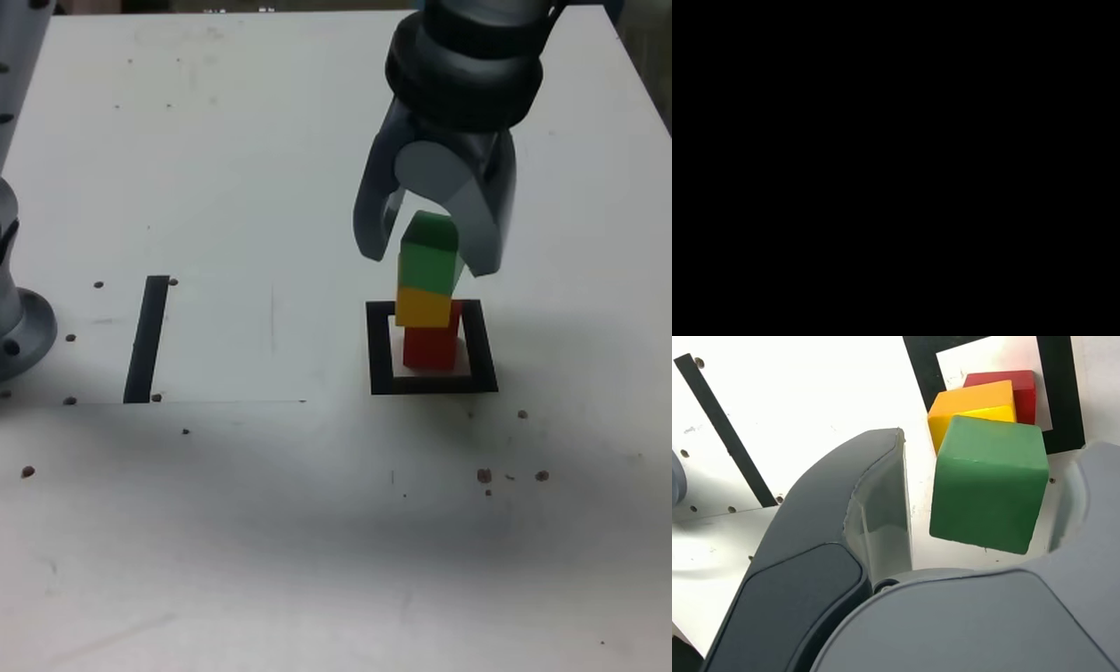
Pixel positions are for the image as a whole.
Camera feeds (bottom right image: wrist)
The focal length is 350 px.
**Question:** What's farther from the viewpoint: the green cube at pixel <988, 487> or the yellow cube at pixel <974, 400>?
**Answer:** The yellow cube is deeper.

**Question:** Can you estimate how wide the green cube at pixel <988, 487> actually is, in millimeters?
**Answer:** Best guess: 39 mm.

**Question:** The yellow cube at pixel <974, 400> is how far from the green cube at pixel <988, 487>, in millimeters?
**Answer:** Roughly 58 mm.

